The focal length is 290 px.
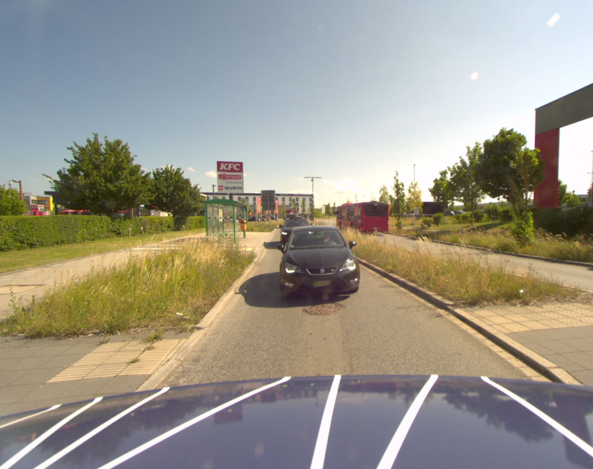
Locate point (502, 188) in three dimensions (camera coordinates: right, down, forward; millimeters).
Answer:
(17279, -3869, 21386)

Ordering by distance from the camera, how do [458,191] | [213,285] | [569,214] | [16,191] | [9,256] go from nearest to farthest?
[213,285]
[9,256]
[569,214]
[458,191]
[16,191]

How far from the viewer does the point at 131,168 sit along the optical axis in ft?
67.1

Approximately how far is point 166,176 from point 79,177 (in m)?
9.48

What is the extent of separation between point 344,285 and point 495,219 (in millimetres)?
32468

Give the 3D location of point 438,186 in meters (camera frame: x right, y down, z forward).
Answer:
(16.52, -5.52, 30.64)

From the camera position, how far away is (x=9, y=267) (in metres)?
10.3

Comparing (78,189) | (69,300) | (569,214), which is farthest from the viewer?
(78,189)

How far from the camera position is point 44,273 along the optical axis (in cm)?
952

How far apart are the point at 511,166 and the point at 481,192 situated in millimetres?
7778

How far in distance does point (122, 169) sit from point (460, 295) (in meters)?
20.6

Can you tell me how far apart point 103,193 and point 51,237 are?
191 inches

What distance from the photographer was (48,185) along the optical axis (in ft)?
63.4

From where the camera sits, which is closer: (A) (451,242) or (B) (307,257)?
(B) (307,257)

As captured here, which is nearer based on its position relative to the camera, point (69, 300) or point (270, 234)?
point (69, 300)

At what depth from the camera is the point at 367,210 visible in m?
22.7

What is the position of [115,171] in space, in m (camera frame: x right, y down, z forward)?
(-11.31, -4.02, 20.39)

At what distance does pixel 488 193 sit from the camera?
75.3 ft

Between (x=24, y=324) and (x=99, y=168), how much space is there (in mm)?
17394

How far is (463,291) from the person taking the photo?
4.21 meters

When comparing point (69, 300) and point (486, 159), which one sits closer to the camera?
point (69, 300)

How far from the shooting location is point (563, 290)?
18.9 feet

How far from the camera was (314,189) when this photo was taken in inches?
1603
